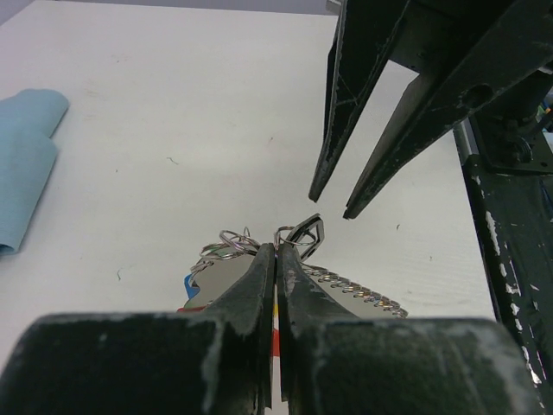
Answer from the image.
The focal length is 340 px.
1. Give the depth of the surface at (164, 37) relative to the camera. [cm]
52.1 centimeters
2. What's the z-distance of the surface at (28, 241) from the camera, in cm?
30.0 centimeters
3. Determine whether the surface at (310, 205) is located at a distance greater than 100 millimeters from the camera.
Yes
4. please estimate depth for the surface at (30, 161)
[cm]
32.1 centimeters
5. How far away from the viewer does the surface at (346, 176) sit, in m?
0.344 meters
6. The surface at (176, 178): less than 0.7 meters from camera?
Yes
